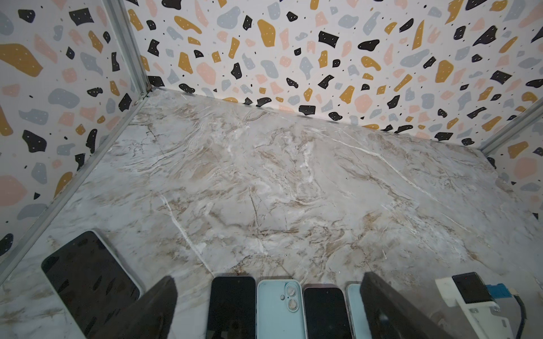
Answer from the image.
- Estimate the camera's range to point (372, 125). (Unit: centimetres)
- About 67.2 cm.
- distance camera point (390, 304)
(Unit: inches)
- That's 2.8 in.
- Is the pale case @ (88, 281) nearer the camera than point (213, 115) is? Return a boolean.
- True
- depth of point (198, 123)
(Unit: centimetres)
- Estimated at 52.5 cm.
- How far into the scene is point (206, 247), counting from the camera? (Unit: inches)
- Somewhere near 13.4 in.
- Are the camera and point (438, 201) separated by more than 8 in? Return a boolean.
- True
